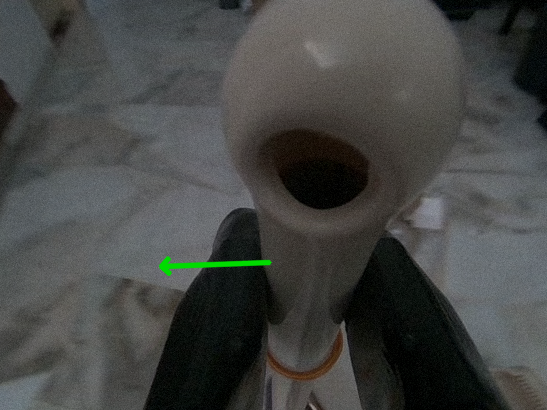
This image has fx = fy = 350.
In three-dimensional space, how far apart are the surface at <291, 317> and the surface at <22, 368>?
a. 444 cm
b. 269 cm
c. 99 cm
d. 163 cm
c
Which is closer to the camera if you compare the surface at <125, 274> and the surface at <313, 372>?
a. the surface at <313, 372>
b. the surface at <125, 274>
a
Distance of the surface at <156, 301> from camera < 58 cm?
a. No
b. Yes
a
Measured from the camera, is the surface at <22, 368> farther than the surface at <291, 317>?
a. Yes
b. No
a
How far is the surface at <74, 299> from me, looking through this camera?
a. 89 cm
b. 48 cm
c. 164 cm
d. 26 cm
a
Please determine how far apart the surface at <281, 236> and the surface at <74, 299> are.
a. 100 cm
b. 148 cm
a
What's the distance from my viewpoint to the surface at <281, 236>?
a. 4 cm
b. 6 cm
b
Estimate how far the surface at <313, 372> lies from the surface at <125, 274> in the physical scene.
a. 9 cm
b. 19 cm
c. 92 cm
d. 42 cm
c
